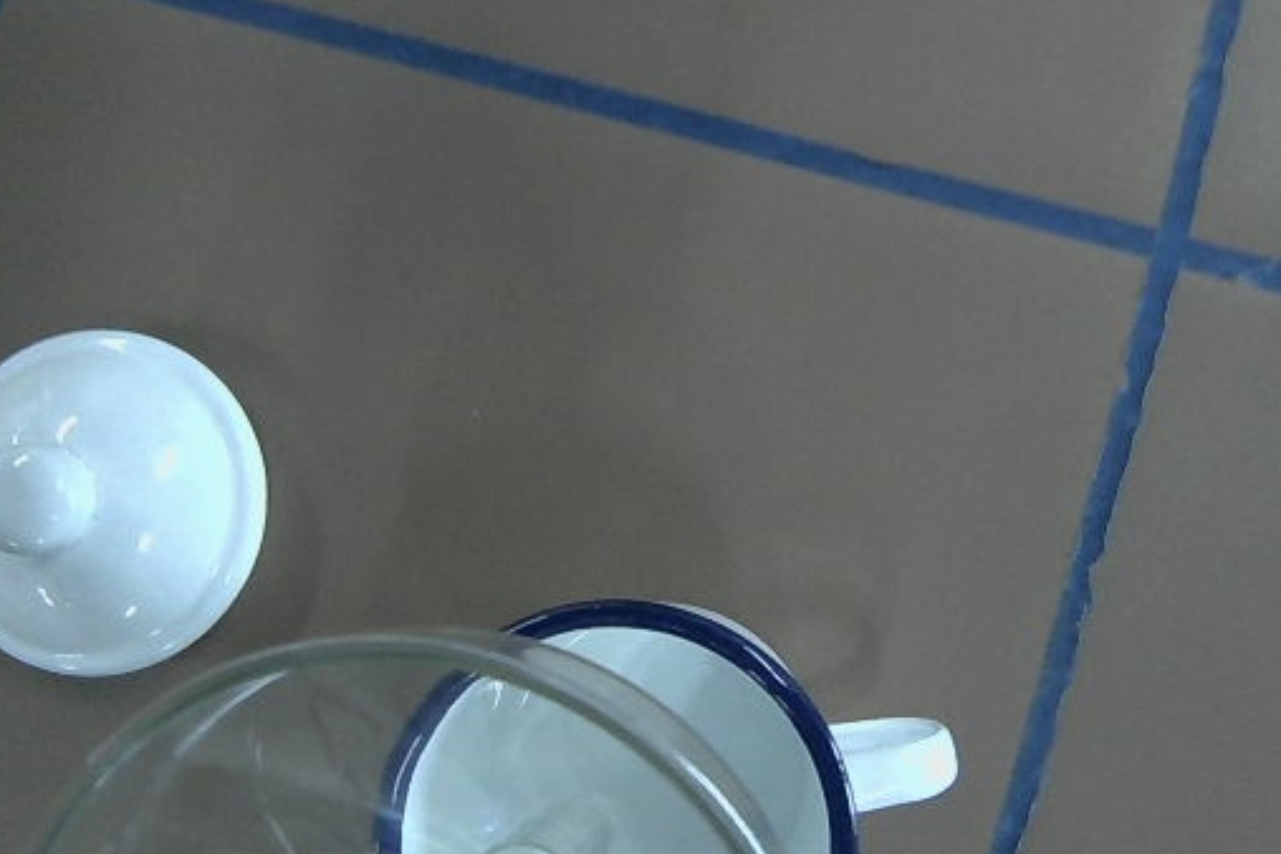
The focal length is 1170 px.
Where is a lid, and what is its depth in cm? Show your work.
Position in the image: (102, 476)
Opposite edges: (97, 332), (97, 673)
Size in the image = 673 - 332 = 341 px
Real size ~ 10.7 cm
Depth = focal length * real size / size in the image = 1170 * 10.7 / 341 = 36.7 cm
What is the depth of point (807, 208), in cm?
37.2
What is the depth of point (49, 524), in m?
0.357
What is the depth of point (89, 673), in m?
0.366
